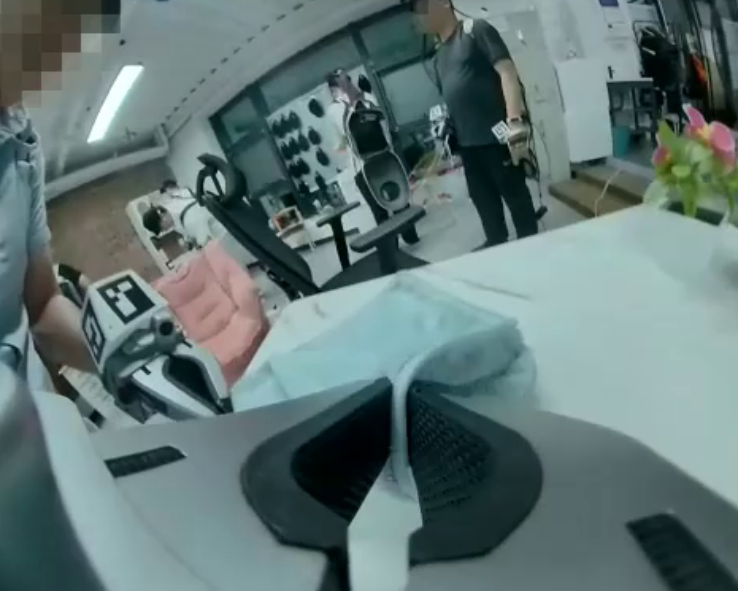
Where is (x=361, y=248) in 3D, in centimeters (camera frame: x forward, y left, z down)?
(63.7, 2.3, -12.5)

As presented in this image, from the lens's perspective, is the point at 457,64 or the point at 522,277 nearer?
the point at 522,277

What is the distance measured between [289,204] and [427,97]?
8.259ft

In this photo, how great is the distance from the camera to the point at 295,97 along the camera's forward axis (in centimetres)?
258.5

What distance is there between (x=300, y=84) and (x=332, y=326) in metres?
3.641

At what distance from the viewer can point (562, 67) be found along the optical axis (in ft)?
3.833

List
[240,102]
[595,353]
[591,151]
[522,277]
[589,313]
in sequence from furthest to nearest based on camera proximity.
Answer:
1. [240,102]
2. [591,151]
3. [522,277]
4. [589,313]
5. [595,353]

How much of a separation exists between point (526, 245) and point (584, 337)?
0.168 m

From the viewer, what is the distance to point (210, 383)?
240 mm

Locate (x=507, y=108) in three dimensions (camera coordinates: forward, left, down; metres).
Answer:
(0.776, -0.609, -0.835)

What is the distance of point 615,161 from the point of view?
1434 millimetres

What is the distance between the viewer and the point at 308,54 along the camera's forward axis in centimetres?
220.1

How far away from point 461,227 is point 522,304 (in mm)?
2096

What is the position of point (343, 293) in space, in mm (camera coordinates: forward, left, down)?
(382, 40, -3)

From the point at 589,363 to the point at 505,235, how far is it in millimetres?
1593

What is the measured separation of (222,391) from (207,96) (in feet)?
13.869

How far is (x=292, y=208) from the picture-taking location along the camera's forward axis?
137.32 inches

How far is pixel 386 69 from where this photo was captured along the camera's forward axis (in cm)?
214.7

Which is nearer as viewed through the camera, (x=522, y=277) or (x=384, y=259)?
(x=522, y=277)

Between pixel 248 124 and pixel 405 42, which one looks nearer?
pixel 405 42

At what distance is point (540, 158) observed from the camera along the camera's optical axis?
1.756 m

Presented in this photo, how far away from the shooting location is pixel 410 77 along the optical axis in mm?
2146

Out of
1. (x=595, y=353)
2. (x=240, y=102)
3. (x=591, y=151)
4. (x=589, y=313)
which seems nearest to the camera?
(x=595, y=353)
